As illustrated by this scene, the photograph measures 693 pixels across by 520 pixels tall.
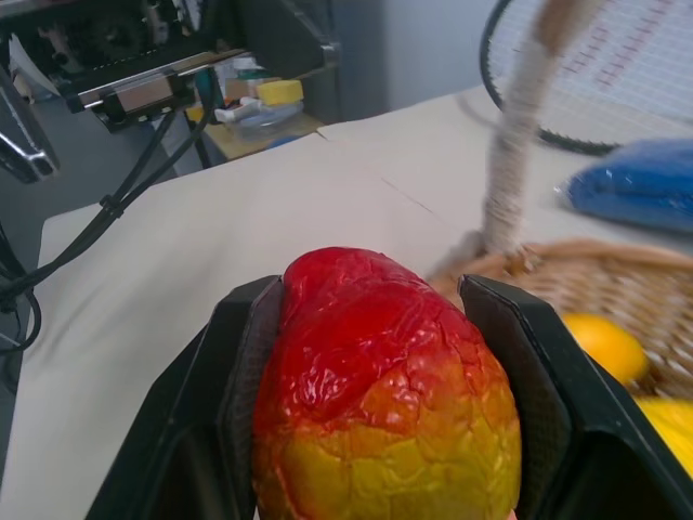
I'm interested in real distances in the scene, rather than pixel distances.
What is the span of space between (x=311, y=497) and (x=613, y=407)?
0.145 feet

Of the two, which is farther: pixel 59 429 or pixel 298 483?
pixel 59 429

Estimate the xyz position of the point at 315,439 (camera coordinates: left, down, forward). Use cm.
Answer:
(0.3, 2.6, 6.2)

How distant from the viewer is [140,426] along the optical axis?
0.192 ft

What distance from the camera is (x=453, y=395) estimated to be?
64 millimetres

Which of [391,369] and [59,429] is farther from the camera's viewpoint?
[59,429]

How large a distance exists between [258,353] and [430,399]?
0.030 metres

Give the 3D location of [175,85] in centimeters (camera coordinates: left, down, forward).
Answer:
(5.9, -6.2, 15.2)

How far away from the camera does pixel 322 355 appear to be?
68 millimetres

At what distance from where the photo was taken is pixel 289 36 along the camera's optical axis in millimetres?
127

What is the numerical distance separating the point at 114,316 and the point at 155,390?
0.333 metres

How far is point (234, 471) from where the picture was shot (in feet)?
0.198

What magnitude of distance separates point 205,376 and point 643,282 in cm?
23.2

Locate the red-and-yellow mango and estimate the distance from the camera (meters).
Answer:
(383,394), 0.062 meters

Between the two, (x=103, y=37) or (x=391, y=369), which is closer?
(x=391, y=369)

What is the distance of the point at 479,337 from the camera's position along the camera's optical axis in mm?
75

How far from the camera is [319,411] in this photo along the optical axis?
6.3 centimetres

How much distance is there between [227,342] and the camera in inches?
2.74
